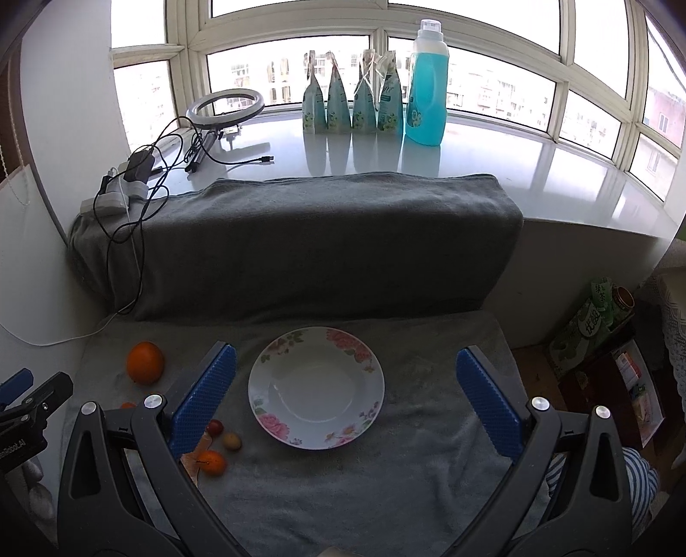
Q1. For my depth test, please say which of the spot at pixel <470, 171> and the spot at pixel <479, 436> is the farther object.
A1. The spot at pixel <470, 171>.

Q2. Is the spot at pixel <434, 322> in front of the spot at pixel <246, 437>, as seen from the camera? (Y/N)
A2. N.

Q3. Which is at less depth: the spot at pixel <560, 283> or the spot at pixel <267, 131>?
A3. The spot at pixel <560, 283>.

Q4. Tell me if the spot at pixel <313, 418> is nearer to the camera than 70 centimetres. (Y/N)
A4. Y.

